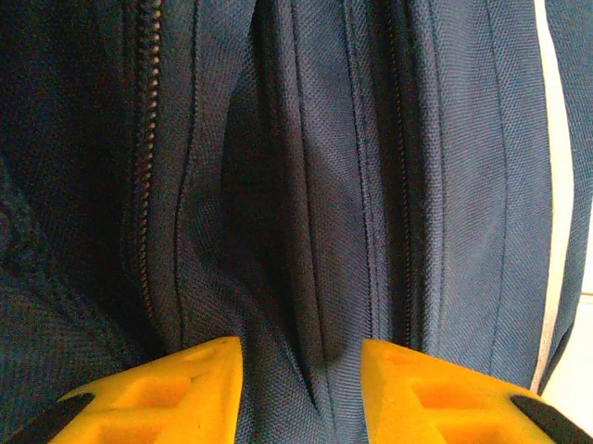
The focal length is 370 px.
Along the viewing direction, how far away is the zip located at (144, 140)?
~69 mm
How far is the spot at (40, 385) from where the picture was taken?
~69 mm
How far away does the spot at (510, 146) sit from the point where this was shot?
~101 mm
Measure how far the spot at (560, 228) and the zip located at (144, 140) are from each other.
~127 mm
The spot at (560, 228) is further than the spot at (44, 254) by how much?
~45 mm
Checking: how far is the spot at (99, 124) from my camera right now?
~76 mm
